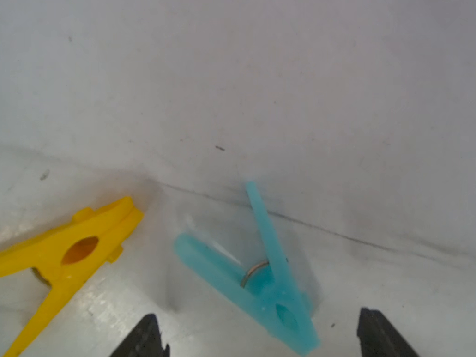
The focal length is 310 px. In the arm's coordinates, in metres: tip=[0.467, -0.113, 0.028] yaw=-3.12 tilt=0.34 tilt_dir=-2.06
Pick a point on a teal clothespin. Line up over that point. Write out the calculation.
Teal clothespin: pixel (268, 292)
Going straight down, the gripper lands at: (245, 305)
Gap right in the image ~ 0.008 m
Gap up in the image ~ 0.004 m
Image right, in the arm's axes = (cos(yaw), sin(yaw)) = (cos(-3.12), sin(-3.12)) = (-1.000, -0.022)
Image up, in the arm's axes = (-sin(yaw), cos(yaw)) = (0.022, -1.000)
Move = gap right * image right + gap up * image up = 0.008 * (-1.000, -0.022) + 0.004 * (0.022, -1.000) = (-0.008, -0.004) m
Target = tip + move = (0.467, -0.113) + (-0.008, -0.004) = (0.459, -0.117) m
Distance to move = sqrt((-0.008)**2 + (-0.004)**2) = 0.009 m
Lined up before moving (within 0.02 m)? 0.009 < 0.02, so yes
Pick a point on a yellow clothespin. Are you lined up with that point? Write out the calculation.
Yellow clothespin: pixel (64, 259)
Going straight down, the gripper lands at: (245, 305)
Gap right in the image ~ -0.053 m
Gap up in the image ~ 0.020 m
Image right, in the arm's axes = (cos(yaw), sin(yaw)) = (cos(-3.12), sin(-3.12)) = (-1.000, -0.022)
Image up, in the arm's axes = (-sin(yaw), cos(yaw)) = (0.022, -1.000)
Move = gap right * image right + gap up * image up = -0.053 * (-1.000, -0.022) + 0.020 * (0.022, -1.000) = (0.053, -0.019) m
Target = tip + move = (0.467, -0.113) + (0.053, -0.019) = (0.520, -0.132) m
Distance to move = sqrt(0.053**2 + (-0.019)**2) = 0.056 m
Lined up (within 0.02 m)? 0.056 >= 0.02, so no
